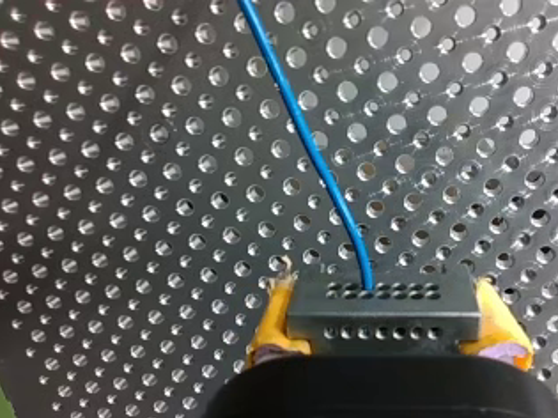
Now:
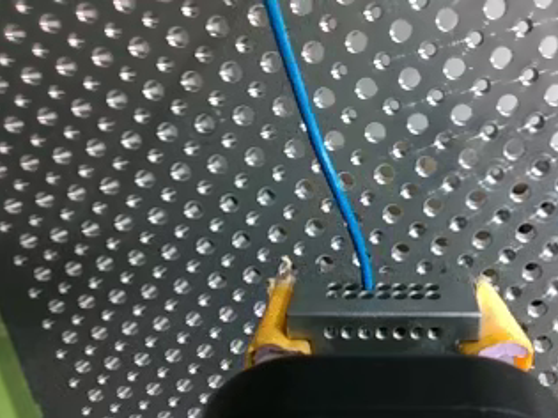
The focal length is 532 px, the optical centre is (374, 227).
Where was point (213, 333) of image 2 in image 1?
[205, 325]
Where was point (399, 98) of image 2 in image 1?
[378, 100]
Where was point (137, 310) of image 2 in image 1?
[132, 305]
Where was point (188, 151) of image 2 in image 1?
[180, 152]
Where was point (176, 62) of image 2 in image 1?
[168, 68]
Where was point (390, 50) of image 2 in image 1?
[369, 55]
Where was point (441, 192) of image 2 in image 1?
[420, 187]
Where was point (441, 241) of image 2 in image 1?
[421, 234]
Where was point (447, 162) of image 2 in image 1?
[424, 159]
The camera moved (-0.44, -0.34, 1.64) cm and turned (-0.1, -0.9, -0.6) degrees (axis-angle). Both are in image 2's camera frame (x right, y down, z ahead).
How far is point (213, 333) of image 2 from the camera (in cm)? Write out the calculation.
Same point in image 1: (205, 325)
Lens distortion: small
Corrected for the turn = (205, 325) rotated by (0.1, 0.9, 0.6) degrees = (213, 322)
Disparity in y = 322 − 333 = -11 px
Pixels from centre = 322 − 227 = 95 px
Depth = (focal length × move down − pixels from centre × move ahead) / disparity = (532 × (-0.34) − 95 × 1.64) / (-11) = (-180.88 − 155.8) / (-11) = -336.68 / (-11) = 30.6 cm
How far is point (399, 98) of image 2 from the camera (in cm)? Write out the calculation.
Same point in image 1: (378, 100)
Lens distortion: small
Corrected for the turn = (378, 100) rotated by (0.1, 0.9, 0.6) degrees = (388, 99)
Disparity in x = 388 − 399 = -11 px
Pixels from centre = 388 − 374 = 14 px
Depth = (focal length × move right − pixels from centre × move ahead) / disparity = (532 × (-0.44) − 14 × 1.64) / (-11) = (-234.08 − 22.96) / (-11) = -257.04 / (-11) = 23.4 cm
